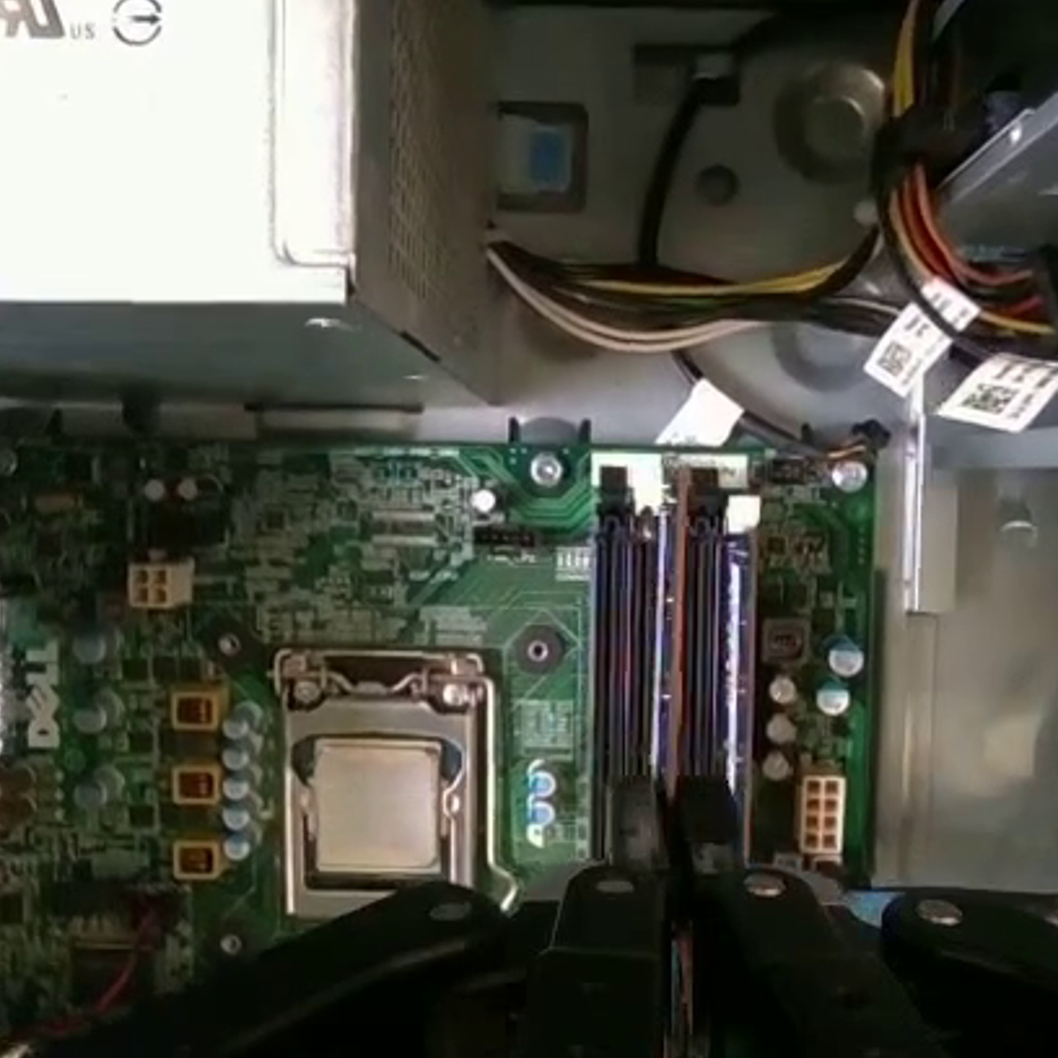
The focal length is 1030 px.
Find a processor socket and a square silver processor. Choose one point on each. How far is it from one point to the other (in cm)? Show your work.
Processor socket: pixel (390, 732), depth ~ 24.6 cm
Square silver processor: pixel (377, 810), depth ~ 24.6 cm
Difference across the image ~ 1.9 cm
Depth difference = 24.6 - 24.6 = 0.0 cm
Straight-line distance = sqrt(difference across the image**2 + depth difference**2) = sqrt(1.9**2 + 0.0**2) = 1.9 cm
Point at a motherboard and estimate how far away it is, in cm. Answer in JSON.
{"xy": [200, 696], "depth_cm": 24.2}
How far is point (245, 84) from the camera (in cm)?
10.1
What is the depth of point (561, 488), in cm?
24.7
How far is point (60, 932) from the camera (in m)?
0.254
